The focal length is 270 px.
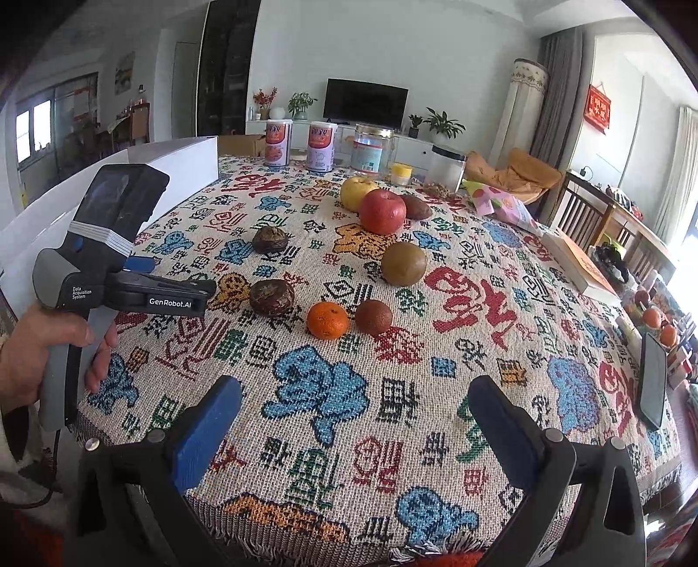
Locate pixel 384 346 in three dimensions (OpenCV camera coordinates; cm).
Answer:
(2.7, 4.0, 22.5)

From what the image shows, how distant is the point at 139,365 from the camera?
0.547 feet

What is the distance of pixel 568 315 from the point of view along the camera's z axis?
0.30 meters

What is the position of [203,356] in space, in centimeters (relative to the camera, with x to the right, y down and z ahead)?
(-11.9, 4.5, 18.8)

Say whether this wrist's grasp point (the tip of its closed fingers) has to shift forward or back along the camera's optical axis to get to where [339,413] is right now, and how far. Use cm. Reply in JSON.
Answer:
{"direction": "forward", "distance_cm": 4.5}

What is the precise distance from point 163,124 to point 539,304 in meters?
4.96

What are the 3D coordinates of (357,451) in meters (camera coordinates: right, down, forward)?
(0.003, 0.098, 0.156)

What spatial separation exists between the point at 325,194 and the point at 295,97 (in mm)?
2830

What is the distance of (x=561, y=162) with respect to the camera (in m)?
1.64

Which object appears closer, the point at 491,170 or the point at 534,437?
the point at 534,437

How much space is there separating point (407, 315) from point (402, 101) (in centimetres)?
289.7

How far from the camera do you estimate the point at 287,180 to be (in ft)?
1.67

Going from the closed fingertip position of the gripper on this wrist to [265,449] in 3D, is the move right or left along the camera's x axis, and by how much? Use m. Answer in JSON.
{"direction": "left", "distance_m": 0.057}

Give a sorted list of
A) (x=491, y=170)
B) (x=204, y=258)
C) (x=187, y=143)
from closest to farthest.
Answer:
(x=204, y=258) → (x=187, y=143) → (x=491, y=170)

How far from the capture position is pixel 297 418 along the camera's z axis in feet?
0.55

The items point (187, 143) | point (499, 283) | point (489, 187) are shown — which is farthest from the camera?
point (489, 187)

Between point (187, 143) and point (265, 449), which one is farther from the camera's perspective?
point (187, 143)

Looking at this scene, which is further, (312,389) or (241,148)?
(241,148)

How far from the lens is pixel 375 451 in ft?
0.52

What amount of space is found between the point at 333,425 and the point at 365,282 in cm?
16.2

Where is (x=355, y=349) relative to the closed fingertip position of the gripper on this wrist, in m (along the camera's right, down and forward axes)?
(0.001, 0.004, 0.090)

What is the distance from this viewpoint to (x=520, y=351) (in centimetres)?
24.0

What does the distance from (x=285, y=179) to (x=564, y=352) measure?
1.883 ft

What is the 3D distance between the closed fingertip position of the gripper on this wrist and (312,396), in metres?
0.07

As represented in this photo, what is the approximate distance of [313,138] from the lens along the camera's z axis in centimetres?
51.5

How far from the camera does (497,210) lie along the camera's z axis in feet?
1.66

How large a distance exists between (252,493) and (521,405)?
0.719 ft
